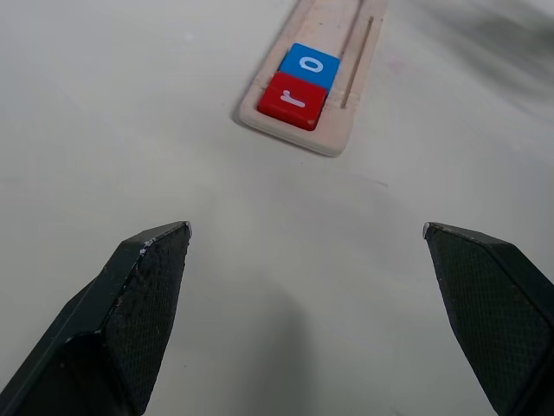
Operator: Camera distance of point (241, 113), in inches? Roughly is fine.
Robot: 7in
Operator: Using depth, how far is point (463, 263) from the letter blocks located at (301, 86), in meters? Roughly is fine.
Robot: 0.14m
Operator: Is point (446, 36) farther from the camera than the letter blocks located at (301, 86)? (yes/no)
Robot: yes
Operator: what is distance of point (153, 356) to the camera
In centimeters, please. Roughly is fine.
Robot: 7cm
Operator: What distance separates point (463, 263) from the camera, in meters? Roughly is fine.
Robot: 0.08m
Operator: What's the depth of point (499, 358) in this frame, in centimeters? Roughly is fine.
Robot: 7cm
